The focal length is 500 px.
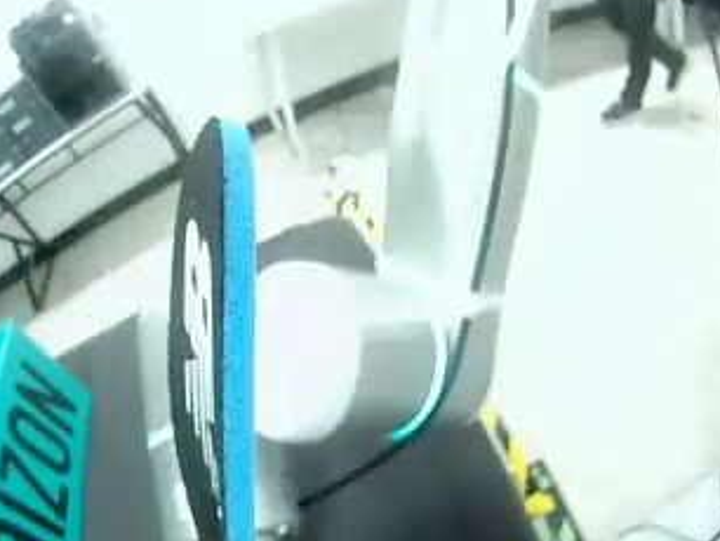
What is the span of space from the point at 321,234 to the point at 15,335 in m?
0.412

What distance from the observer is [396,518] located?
0.360 metres

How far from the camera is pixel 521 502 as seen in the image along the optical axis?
13.61 inches

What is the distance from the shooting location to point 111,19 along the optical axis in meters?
2.132

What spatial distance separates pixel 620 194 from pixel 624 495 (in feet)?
3.885

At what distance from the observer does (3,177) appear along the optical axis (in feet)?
6.691

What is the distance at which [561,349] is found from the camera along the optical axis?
1328 millimetres

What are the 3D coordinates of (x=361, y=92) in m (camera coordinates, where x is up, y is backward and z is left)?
(1.100, -2.956, -0.050)

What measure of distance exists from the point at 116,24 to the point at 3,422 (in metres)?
2.461

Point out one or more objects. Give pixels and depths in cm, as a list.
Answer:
- blue insole [236, 311]: 8.8 cm

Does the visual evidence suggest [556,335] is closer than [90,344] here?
No

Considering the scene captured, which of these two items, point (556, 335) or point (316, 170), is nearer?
point (556, 335)

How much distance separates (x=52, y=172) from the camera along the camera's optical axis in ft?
8.245

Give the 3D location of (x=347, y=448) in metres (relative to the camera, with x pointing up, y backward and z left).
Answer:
(-0.156, -0.422, 0.008)

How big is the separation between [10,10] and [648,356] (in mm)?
3070

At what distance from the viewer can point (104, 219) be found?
9.327 ft

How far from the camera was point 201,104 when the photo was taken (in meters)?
2.586
